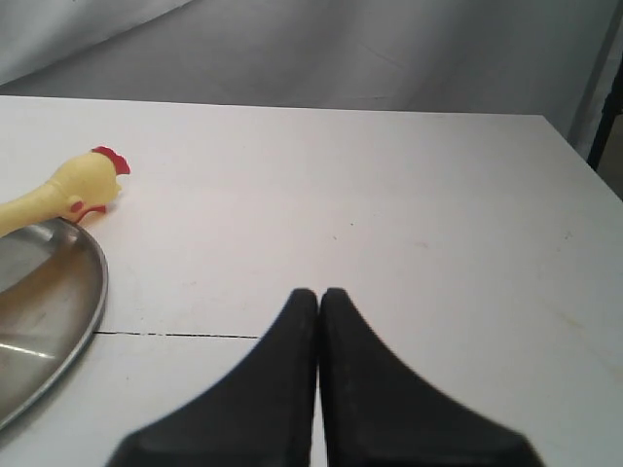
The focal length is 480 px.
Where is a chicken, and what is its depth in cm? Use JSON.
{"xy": [83, 185], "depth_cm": 41.8}
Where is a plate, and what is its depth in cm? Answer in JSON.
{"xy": [53, 263], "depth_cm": 39.0}
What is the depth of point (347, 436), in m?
0.057
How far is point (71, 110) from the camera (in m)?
0.653
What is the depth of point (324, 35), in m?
0.858
